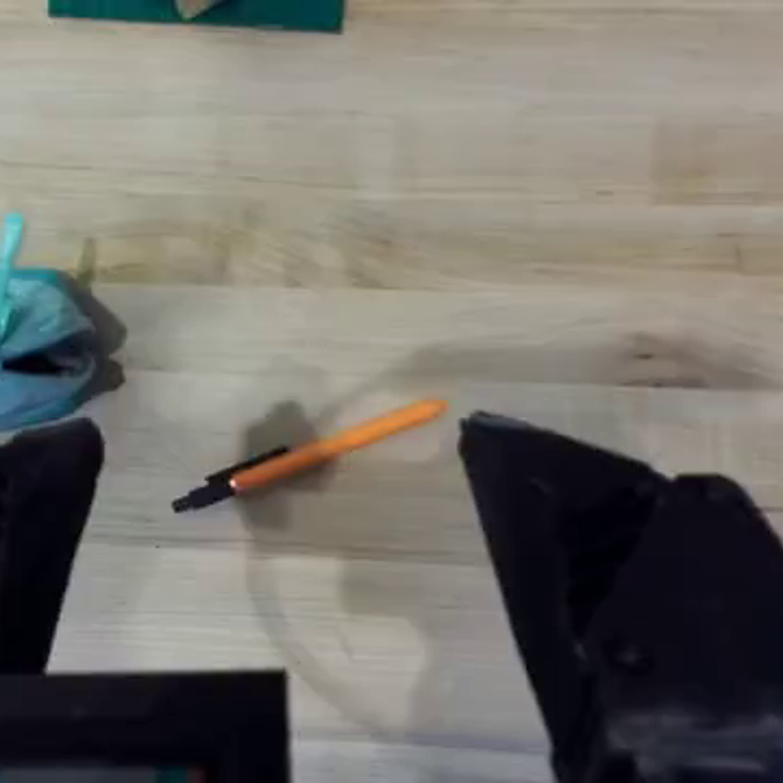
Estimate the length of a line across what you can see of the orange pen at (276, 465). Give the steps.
Real size ≈ 14.5 cm
Edge pixels: (173, 506), (442, 401)
Apparent size = √((442 - 173)² + (506 - 401)²) = 289 px
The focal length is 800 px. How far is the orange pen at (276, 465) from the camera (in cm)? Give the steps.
Distance from the camera = focal length · real size / apparent size = 800 · 14.5 / 289 = 40.1 cm
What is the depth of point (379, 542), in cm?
39.8
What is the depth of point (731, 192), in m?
0.39
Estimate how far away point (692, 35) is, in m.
0.40
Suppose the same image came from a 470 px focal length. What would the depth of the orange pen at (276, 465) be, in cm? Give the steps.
Distance from the camera = focal length · real size / apparent size = 470 · 14.5 / 289 = 23.6 cm
